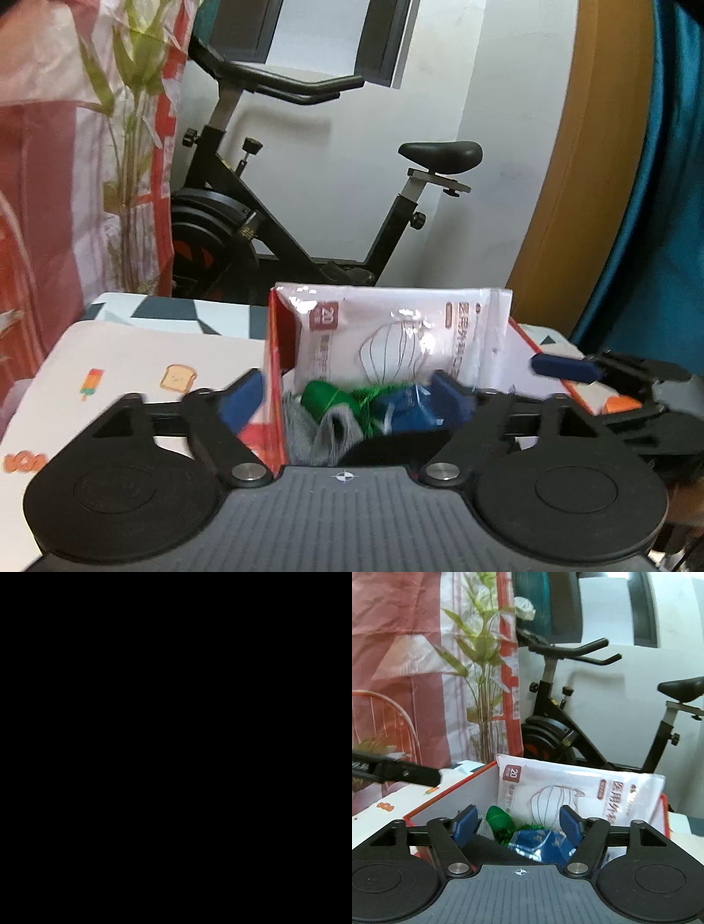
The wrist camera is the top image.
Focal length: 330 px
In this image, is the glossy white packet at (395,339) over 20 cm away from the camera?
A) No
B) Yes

B) Yes

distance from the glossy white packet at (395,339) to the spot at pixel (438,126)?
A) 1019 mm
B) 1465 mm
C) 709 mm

A) 1019 mm

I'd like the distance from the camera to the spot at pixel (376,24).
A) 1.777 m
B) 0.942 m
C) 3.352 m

B) 0.942 m

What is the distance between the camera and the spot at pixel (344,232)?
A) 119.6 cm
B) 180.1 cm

A) 119.6 cm

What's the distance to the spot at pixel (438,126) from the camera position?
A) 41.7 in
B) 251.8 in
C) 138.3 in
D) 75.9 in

A) 41.7 in

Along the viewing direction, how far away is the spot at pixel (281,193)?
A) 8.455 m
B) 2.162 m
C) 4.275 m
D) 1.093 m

D) 1.093 m

